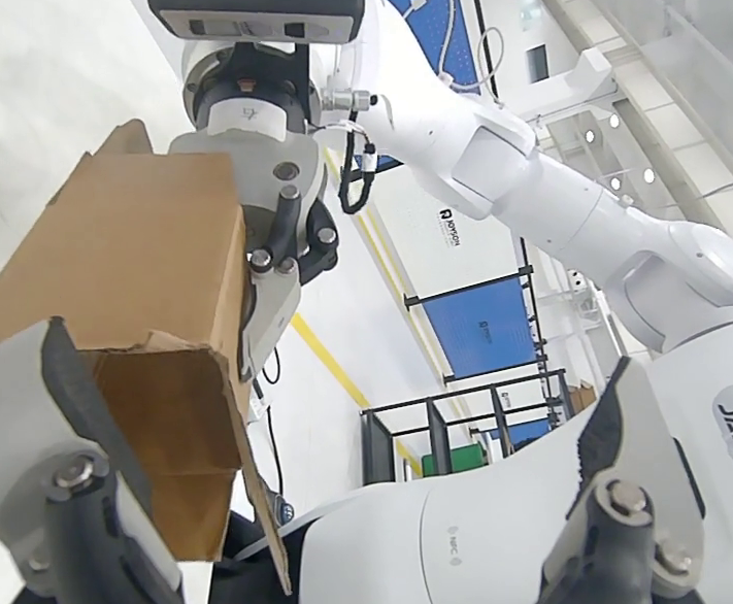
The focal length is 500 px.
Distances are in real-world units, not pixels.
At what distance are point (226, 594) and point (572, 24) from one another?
19.987 feet

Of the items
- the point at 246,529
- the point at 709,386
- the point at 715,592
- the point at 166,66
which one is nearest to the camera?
the point at 715,592

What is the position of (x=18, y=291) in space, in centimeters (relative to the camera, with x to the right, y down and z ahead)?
(-10.8, -0.4, 15.0)

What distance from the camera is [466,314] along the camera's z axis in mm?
4151

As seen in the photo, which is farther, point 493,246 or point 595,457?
point 493,246

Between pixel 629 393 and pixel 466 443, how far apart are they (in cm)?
332.4

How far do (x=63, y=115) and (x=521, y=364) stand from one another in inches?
168.66

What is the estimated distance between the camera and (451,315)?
164.06 inches

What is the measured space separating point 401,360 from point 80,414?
3.716 metres

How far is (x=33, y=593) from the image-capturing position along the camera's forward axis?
0.250 feet

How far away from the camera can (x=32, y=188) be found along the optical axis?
35.4 centimetres

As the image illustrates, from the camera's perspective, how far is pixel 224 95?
246mm

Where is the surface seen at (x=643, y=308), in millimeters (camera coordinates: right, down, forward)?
(305, 7, 540)

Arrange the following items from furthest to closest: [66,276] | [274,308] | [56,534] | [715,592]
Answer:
[715,592] → [274,308] → [66,276] → [56,534]

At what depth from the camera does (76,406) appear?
90 millimetres

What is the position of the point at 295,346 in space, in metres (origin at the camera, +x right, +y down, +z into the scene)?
(-0.310, 0.197, 2.151)

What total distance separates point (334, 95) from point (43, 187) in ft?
0.787

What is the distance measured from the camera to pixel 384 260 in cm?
399.5

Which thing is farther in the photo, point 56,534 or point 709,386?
point 709,386

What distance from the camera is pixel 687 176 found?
14.069 ft

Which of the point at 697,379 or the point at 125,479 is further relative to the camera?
the point at 697,379

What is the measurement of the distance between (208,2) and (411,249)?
3.877 m

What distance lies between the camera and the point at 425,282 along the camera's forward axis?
4.148 meters
